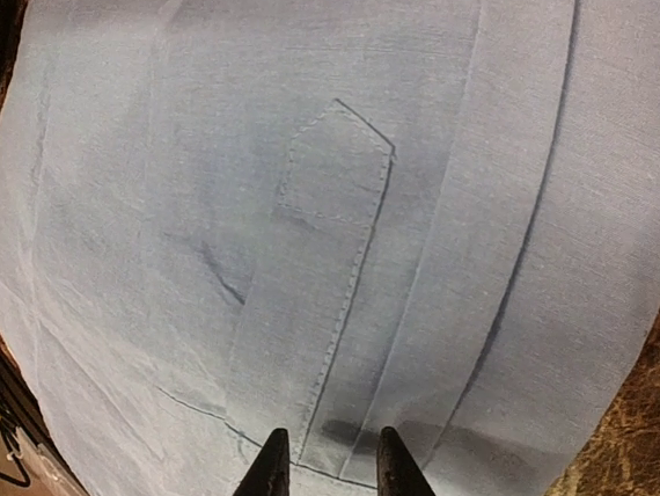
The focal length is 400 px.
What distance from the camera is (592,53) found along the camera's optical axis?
71 millimetres

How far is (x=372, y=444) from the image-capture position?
10.7 centimetres

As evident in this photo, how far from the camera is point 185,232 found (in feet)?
0.432

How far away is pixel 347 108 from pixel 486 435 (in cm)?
9.7

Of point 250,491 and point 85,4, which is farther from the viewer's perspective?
point 85,4

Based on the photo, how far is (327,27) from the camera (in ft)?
0.328

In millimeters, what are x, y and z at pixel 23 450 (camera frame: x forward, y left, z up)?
(275, 302, -200)

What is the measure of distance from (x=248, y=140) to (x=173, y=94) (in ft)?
0.133

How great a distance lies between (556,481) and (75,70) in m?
0.256

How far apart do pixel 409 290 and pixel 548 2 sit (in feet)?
0.268

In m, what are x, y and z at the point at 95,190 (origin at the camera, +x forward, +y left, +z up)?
(0.155, 0.105, 0.025)

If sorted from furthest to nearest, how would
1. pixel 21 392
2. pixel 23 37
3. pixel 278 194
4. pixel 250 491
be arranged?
1. pixel 21 392
2. pixel 23 37
3. pixel 278 194
4. pixel 250 491

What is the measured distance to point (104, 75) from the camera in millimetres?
145

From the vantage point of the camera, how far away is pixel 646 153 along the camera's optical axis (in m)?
0.069

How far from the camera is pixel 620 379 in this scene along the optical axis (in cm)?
8.0

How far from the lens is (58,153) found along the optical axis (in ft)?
0.550

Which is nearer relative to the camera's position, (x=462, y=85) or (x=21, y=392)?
(x=462, y=85)

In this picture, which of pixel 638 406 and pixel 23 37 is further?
pixel 23 37

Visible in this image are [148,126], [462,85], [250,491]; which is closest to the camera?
[250,491]

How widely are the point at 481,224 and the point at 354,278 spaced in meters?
0.036

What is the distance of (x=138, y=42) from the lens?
0.134 metres

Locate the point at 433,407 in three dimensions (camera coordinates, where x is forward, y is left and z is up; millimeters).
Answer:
(99, -28, -43)
